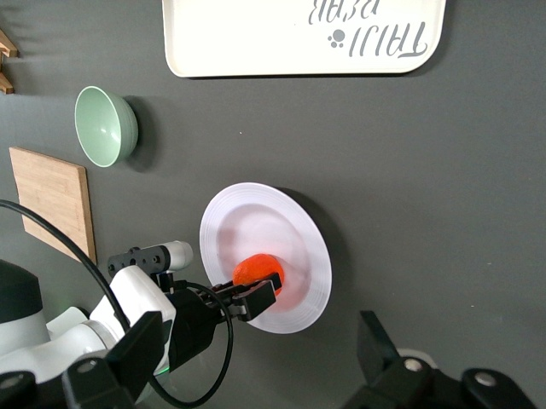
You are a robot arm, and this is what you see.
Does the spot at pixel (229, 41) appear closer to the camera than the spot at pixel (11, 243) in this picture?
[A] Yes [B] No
A

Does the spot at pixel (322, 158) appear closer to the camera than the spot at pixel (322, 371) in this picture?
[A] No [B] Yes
B

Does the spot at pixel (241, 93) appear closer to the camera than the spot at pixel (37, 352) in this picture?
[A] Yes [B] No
B

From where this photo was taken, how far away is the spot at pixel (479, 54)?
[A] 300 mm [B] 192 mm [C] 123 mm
A

